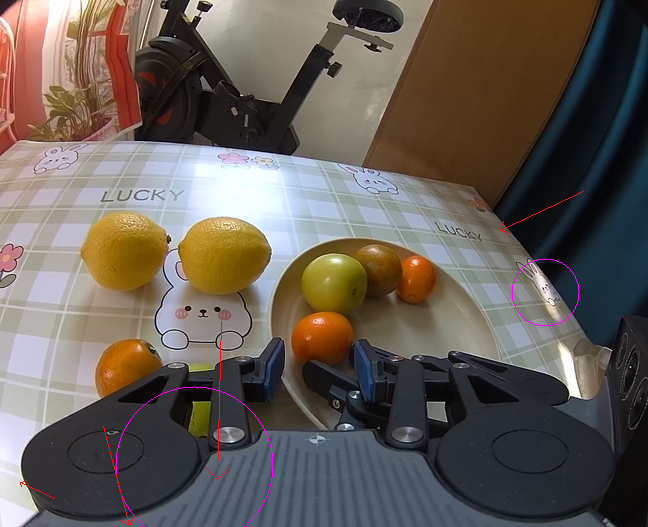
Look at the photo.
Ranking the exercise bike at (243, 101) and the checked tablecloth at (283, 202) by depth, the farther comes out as the exercise bike.
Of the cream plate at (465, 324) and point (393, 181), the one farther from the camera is point (393, 181).
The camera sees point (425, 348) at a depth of 0.228 m.
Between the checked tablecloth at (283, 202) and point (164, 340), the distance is 0.195 m.
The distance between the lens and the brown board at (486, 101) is 0.445 m.
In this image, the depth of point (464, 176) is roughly 0.563 m.
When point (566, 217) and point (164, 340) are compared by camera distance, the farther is point (566, 217).
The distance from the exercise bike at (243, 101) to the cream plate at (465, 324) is 0.756 m.
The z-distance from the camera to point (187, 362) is 0.171 m.
